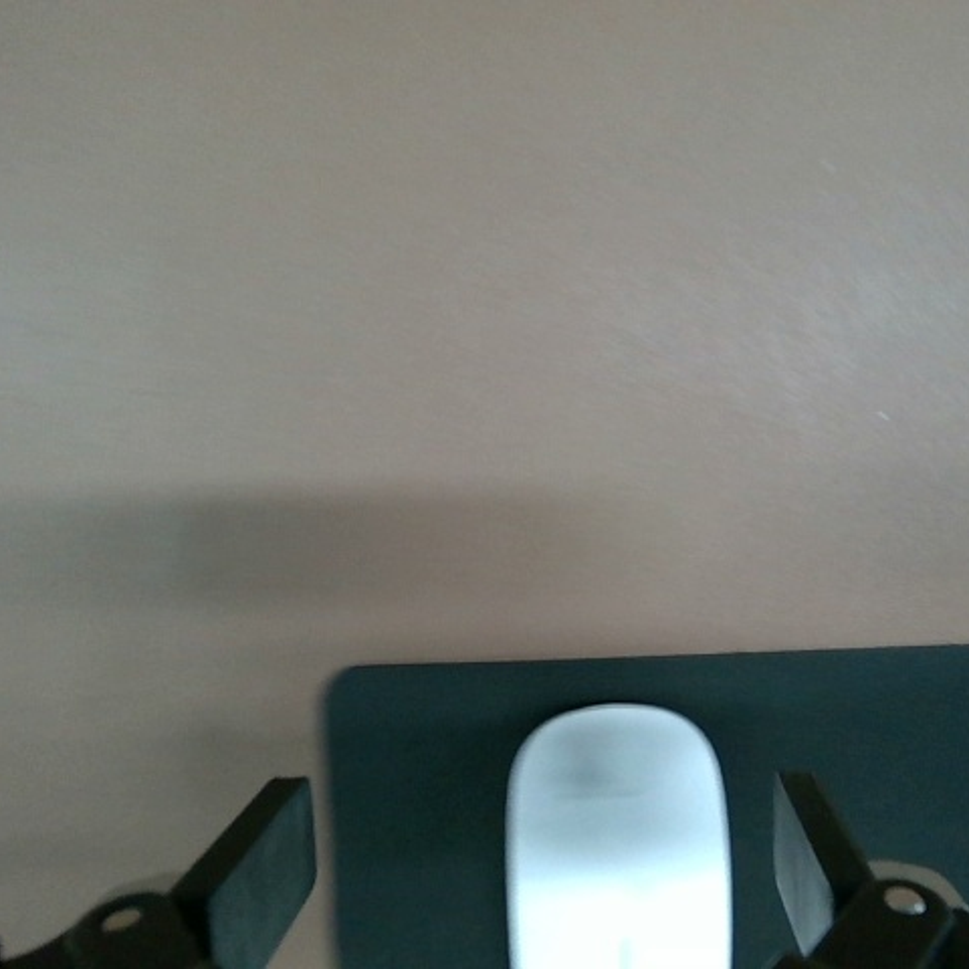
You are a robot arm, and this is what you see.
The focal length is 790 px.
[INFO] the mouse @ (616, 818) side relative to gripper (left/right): right
